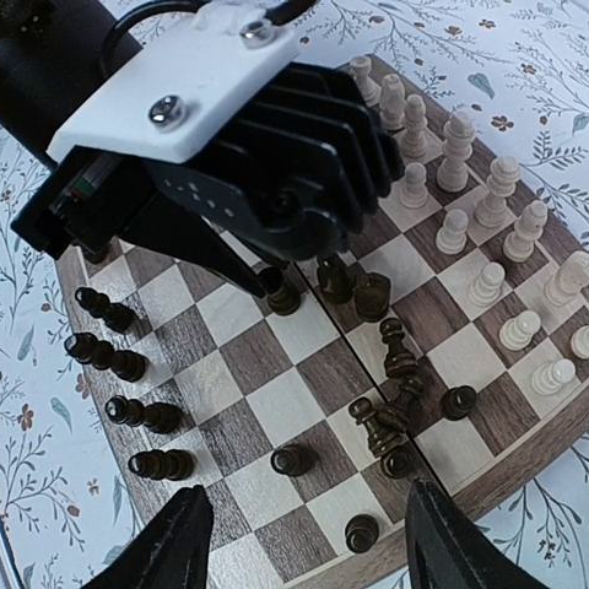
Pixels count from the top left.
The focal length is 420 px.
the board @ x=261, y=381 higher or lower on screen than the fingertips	Higher
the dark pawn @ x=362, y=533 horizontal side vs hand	Right
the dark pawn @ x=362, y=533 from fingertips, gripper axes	2.4 cm to the right, 6.4 cm down, 3.0 cm forward
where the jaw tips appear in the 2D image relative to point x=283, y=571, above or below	Above
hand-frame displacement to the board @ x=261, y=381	2.0 cm to the left, 4.1 cm down, 10.5 cm forward
